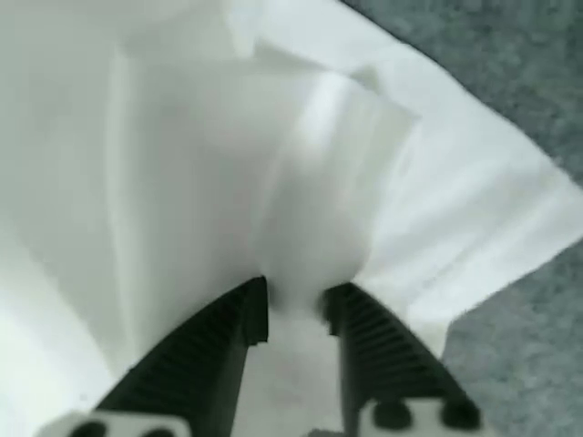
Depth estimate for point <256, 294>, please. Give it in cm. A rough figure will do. 12 cm
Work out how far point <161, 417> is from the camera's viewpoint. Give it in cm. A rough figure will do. 8 cm
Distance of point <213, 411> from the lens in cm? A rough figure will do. 8 cm
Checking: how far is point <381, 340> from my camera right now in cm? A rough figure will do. 10 cm
